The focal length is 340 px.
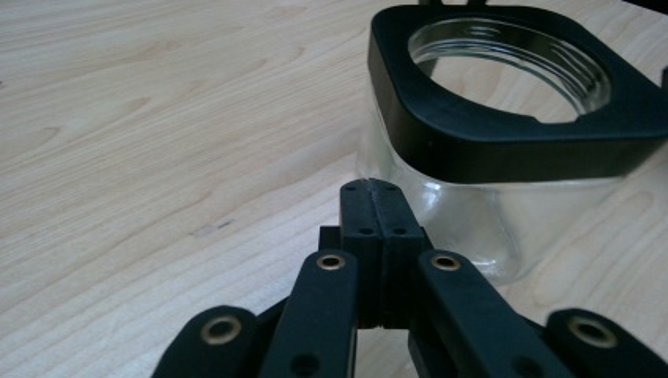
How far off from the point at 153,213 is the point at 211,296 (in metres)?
0.054

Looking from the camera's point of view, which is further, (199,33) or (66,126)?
(199,33)

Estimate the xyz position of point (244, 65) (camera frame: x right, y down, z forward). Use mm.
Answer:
(-65, -91, 245)

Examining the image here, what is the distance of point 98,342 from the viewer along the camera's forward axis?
0.122 metres

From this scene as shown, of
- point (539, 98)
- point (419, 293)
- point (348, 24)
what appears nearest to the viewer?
point (419, 293)

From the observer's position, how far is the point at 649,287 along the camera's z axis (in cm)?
14.6

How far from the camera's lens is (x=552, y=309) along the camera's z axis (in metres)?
0.138

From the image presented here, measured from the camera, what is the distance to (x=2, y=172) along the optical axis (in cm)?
17.1

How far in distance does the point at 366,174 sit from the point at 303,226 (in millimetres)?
45

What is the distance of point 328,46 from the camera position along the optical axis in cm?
26.9

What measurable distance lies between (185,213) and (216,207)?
0.015 meters

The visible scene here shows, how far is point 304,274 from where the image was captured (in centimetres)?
6.8

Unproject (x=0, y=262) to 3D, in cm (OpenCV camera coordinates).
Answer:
(-13.9, 3.0, 14.0)

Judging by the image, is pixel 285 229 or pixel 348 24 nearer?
pixel 285 229

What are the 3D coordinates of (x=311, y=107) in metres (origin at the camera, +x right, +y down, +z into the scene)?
(-0.015, -0.053, 0.217)

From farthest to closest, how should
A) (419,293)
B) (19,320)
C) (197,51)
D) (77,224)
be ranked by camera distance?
(197,51)
(77,224)
(19,320)
(419,293)

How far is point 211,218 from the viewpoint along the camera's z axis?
0.159m

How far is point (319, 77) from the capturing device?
0.240 metres

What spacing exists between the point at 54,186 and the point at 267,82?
134 mm

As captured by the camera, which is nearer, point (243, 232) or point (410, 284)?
point (410, 284)

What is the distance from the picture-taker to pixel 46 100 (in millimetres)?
210

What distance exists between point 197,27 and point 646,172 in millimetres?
329

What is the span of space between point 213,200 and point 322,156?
0.062m
